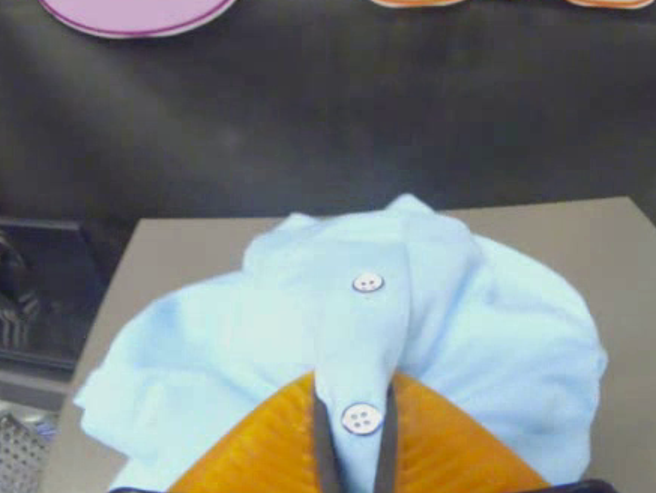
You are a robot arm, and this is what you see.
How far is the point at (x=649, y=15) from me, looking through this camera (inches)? 15
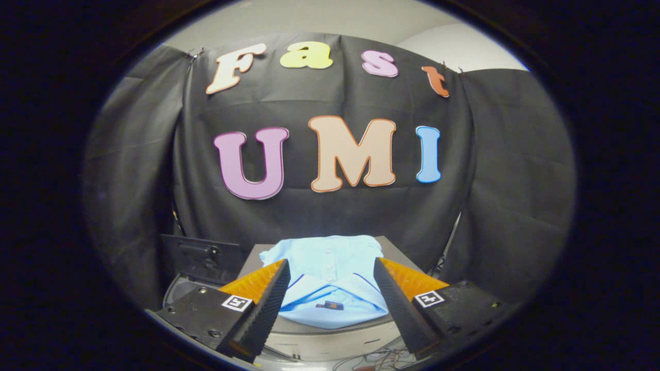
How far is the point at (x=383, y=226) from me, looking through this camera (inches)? 26
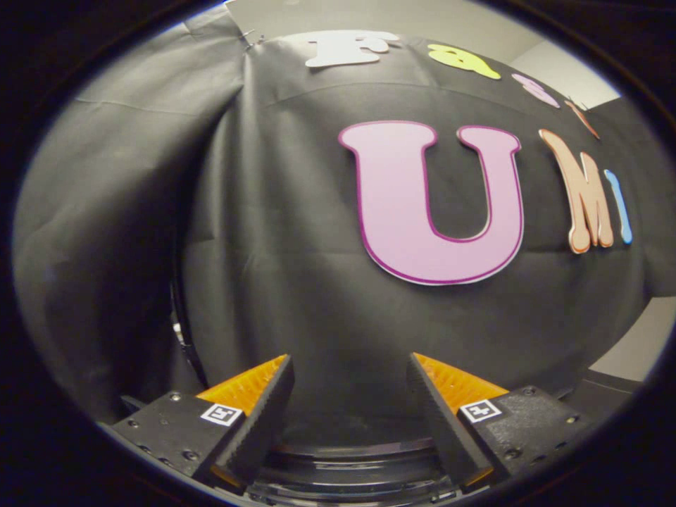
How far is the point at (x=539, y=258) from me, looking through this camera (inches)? 10
